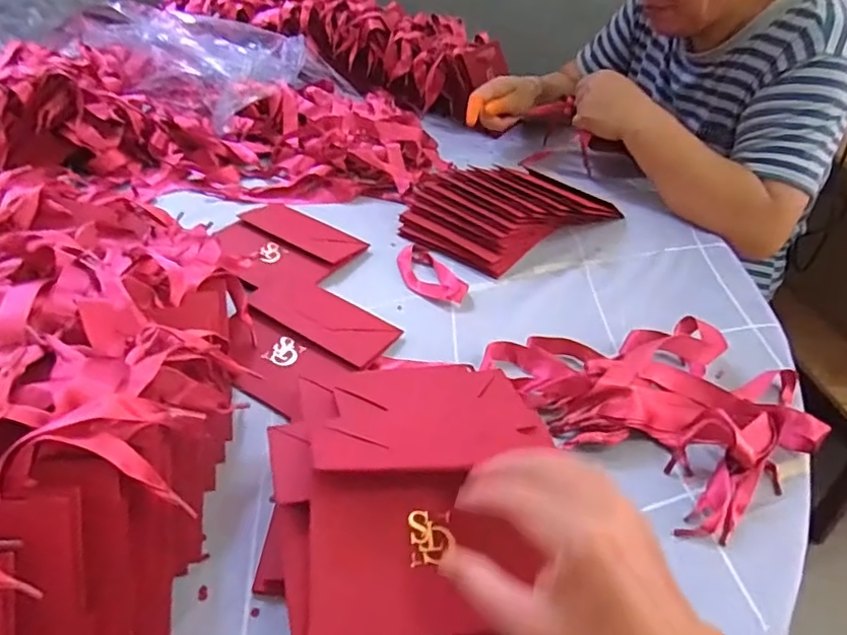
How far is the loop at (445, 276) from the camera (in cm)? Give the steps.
Edge pixels: (399, 253), (461, 304)
Actual size ≈ 8.6 cm
Size in the image = √((461 − 399)² + (304 − 253)²) = 80 px
Focal length ≈ 590 px
Depth = focal length × actual size ÷ size in the image = 590 × 8.6 ÷ 80 = 63.4 cm
